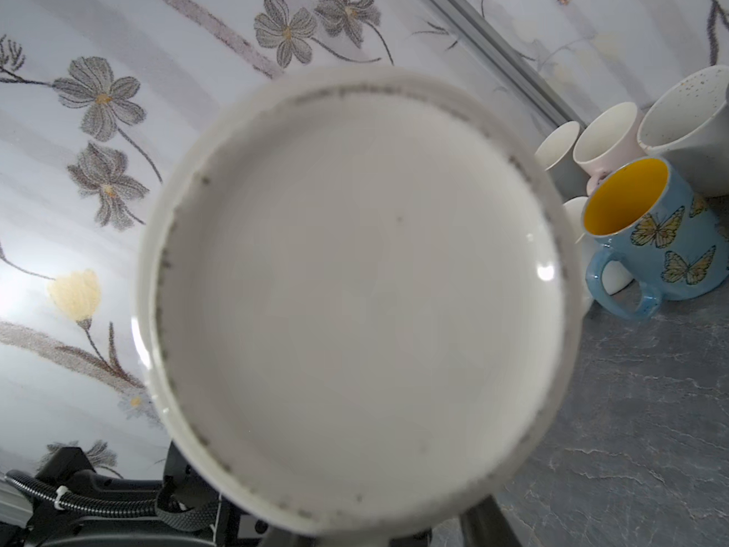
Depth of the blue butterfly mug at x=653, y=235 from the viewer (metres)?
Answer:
Around 0.312 m.
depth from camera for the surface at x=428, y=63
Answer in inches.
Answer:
Around 26.0 in.
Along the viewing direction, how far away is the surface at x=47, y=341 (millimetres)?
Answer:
Around 620 mm.
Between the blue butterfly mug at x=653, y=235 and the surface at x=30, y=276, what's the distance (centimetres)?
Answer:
Around 81.3 cm.
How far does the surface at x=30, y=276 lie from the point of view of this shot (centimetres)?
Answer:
Around 60.2 cm.
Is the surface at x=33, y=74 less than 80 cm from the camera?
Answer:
Yes.
